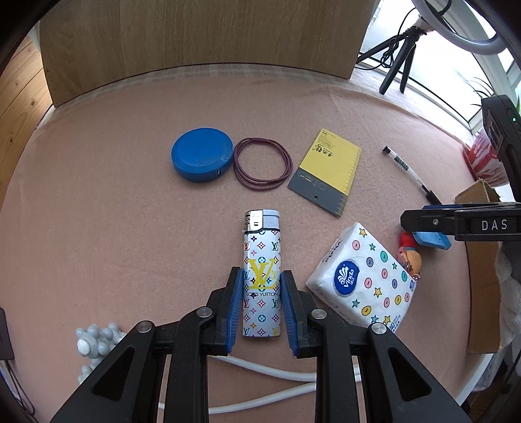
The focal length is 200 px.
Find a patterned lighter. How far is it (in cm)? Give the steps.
Location: (261, 293)
Edge pixels: (244, 273), (279, 273)
Span in pixels = 279 − 244 = 35 px
Real span ≈ 2.1 cm
Distance = focal length × real span ÷ span in pixels = 200 × 2.1 ÷ 35 = 12.0 cm
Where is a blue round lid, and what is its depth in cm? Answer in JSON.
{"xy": [203, 152], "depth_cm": 14.3}
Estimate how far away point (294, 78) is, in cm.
23.5
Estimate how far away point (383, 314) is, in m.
0.102
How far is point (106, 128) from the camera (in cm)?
15.5
